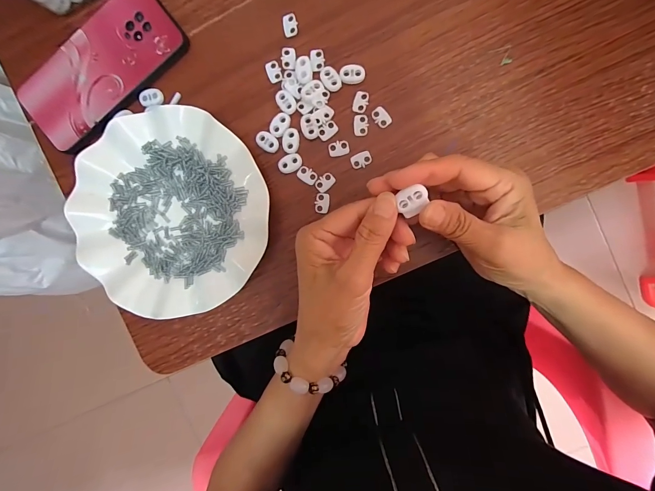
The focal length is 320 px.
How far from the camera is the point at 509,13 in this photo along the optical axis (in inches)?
10.84

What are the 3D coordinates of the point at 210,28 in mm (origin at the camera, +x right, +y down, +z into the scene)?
(-110, -206, 300)

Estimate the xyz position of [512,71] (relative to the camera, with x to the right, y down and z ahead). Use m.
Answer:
(0.164, -0.154, 0.281)

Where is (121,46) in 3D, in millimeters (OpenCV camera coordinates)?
(-190, -184, 293)

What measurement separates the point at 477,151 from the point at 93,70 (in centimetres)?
36.7

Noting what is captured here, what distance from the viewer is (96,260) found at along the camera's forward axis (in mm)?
301

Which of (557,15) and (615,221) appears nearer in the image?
(557,15)

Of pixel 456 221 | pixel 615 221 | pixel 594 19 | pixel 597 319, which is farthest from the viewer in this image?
pixel 615 221

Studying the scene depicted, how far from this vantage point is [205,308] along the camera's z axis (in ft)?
0.952

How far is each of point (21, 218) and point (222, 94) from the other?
1.427ft

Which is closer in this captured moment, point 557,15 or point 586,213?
point 557,15

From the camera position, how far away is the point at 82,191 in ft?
0.977

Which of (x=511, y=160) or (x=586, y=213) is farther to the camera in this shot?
(x=586, y=213)

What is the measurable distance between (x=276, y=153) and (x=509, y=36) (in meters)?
0.229

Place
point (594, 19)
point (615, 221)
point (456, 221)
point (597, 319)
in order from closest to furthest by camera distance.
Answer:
point (456, 221)
point (597, 319)
point (594, 19)
point (615, 221)

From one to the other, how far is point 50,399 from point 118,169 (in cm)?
128.8

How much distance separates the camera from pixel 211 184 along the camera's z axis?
0.295 meters

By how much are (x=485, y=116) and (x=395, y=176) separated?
0.142m

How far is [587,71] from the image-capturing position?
0.275m

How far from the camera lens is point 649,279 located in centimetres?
74.7

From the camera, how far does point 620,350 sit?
0.250 meters

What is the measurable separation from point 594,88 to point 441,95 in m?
0.131

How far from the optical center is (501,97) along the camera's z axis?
0.920 ft
